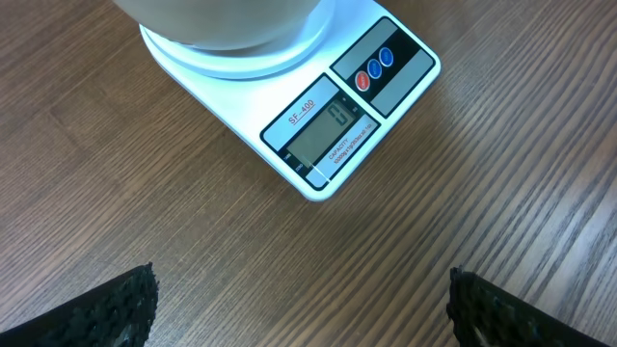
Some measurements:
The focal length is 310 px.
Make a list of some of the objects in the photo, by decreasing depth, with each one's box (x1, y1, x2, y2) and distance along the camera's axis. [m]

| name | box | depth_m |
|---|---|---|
| white digital kitchen scale | [141, 0, 441, 200] | 0.217 |
| beige bowl | [115, 0, 319, 50] | 0.160 |

